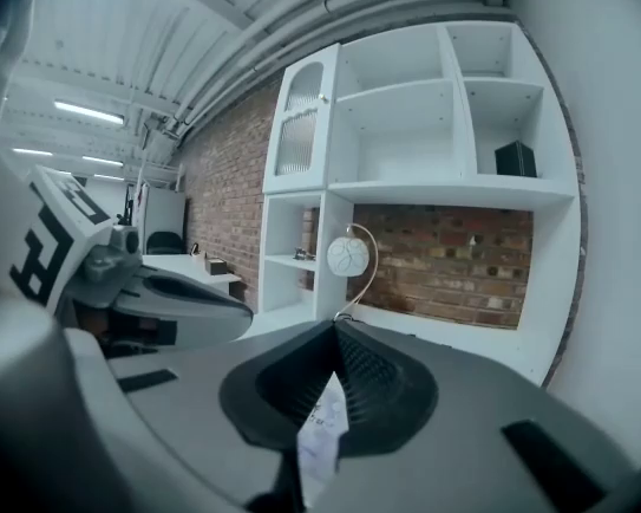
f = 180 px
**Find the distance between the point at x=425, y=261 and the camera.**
0.640 metres.

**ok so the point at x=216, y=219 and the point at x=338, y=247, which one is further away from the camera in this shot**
The point at x=216, y=219.

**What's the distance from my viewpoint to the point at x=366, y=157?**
0.675 metres.

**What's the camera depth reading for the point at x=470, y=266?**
0.542 metres.

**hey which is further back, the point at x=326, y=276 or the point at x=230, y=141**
The point at x=230, y=141.

